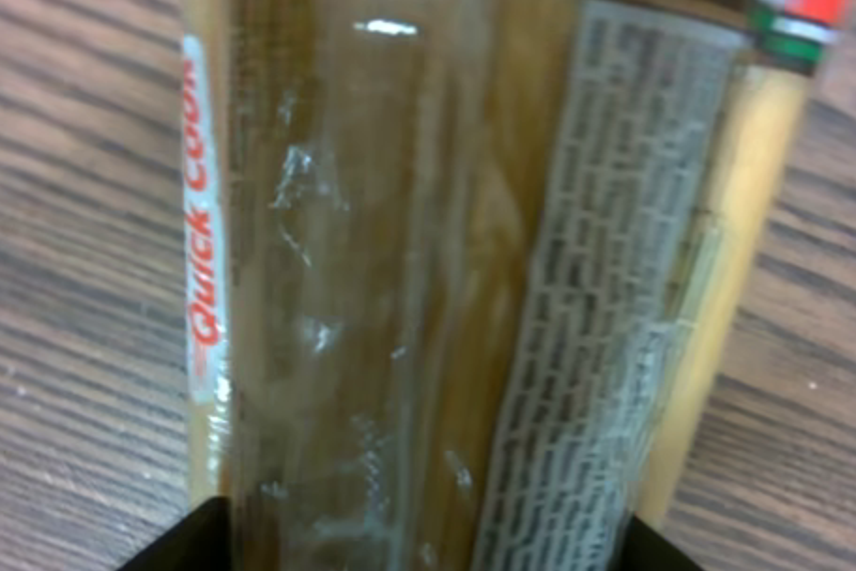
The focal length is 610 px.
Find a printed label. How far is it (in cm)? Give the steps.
Location: (196, 139)
Opposite edges: (199, 41), (208, 398)
Size in the image = √((208 - 199)² + (398 - 41)²) = 357 px
Real size ≈ 5.7 cm
Distance from the camera = focal length · real size / size in the image = 610 · 5.7 / 357 = 9.7 cm
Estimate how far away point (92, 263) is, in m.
0.100
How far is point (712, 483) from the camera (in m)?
0.103
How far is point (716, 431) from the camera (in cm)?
10.0
